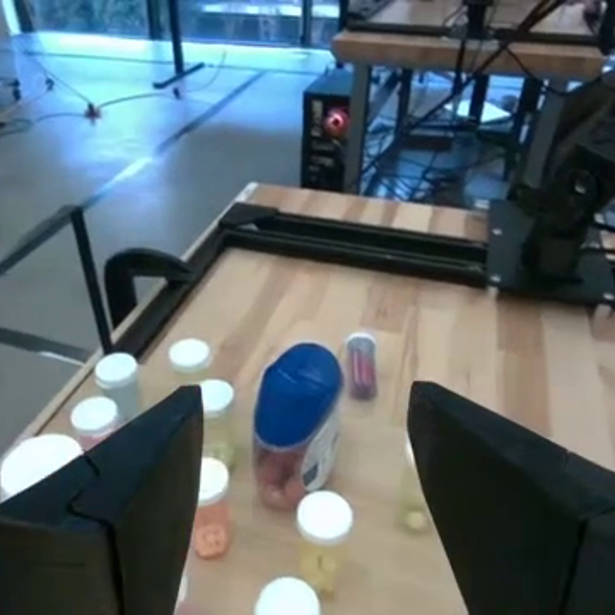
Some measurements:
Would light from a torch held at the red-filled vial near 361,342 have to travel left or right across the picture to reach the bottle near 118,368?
left
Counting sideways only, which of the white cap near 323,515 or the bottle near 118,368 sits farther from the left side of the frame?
the white cap
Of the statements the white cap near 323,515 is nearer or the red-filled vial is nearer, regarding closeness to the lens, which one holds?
the white cap is nearer
